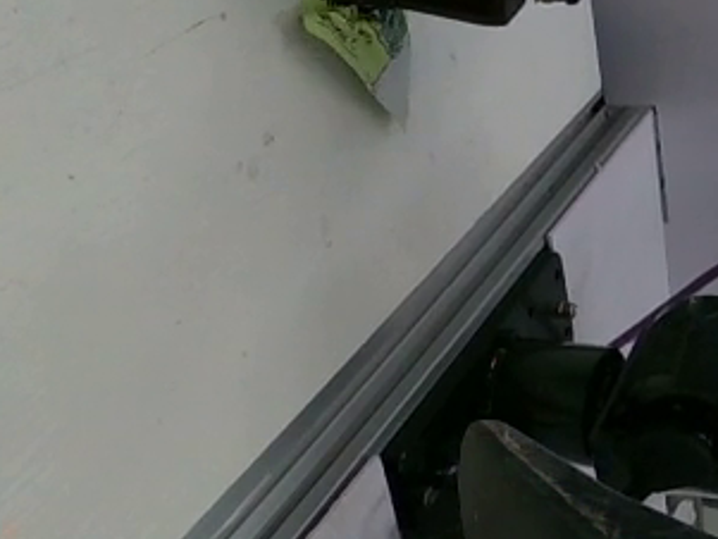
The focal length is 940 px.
(1) Determine whether the surface at (168, 304) or the surface at (552, 478) is closer to the camera.
Solution: The surface at (552, 478).
(2) What is the distance between the camera and the surface at (103, 206)? I need it in cm.
Solution: 28.7 cm.
(3) Find which of the surface at (599, 513) and the surface at (41, 172) lies farther from the camera.
Solution: The surface at (41, 172).
(4) Let me know whether the surface at (91, 146) is farther from the camera than 10 cm. Answer yes or no.
Solution: Yes.
(5) Is the gap between the camera and the surface at (583, 525) smaller than 7 cm? Answer yes or no.
Solution: No.
